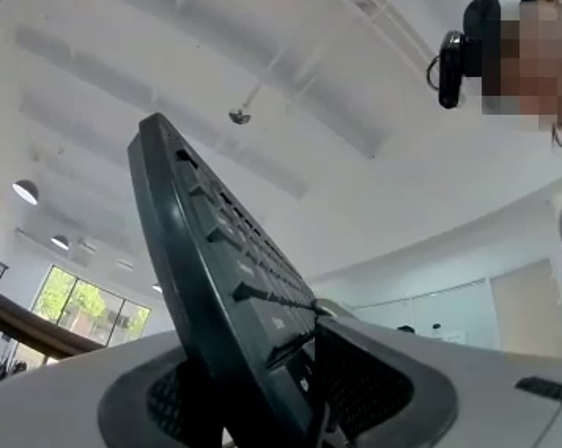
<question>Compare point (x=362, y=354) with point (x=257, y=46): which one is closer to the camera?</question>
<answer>point (x=362, y=354)</answer>
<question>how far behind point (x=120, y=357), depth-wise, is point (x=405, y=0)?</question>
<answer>about 121.7cm</answer>
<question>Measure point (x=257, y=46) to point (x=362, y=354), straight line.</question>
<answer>about 252.9cm</answer>
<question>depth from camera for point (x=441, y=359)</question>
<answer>about 6.6cm</answer>
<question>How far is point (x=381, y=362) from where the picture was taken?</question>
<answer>about 7.1cm</answer>
